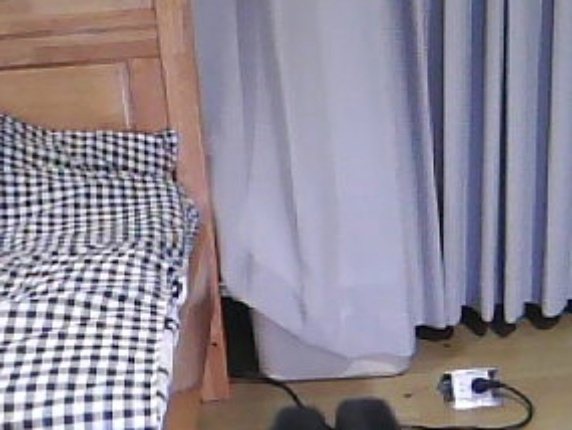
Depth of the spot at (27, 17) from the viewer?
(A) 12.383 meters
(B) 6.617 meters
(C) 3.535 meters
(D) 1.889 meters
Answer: (D)
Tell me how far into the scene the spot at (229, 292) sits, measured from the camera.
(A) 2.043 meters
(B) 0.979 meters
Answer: (A)
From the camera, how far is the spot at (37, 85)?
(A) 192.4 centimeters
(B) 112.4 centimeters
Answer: (A)
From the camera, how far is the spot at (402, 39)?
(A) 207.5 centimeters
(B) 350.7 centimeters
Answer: (A)
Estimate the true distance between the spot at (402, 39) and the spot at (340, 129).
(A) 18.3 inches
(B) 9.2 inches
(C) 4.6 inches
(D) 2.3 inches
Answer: (B)
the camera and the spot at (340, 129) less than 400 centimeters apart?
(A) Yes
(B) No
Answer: (A)
